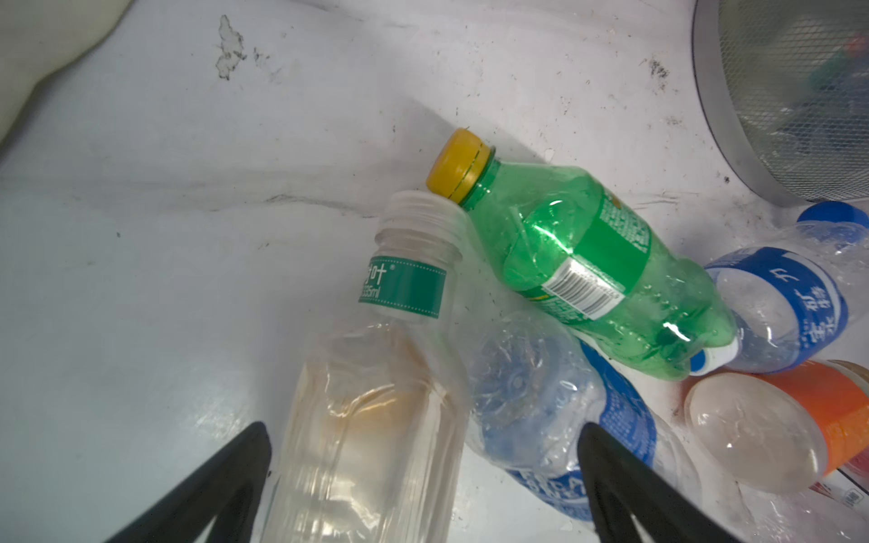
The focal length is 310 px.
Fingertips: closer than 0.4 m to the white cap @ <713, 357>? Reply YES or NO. YES.
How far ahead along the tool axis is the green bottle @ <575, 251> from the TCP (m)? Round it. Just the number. 0.05
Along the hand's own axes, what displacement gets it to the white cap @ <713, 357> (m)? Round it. 0.15 to the right, then 0.02 down, then 0.06 forward
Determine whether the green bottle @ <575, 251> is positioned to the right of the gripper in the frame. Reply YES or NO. YES.
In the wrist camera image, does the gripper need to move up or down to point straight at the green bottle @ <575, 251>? up
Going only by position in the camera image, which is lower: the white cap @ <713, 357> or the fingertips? The fingertips.
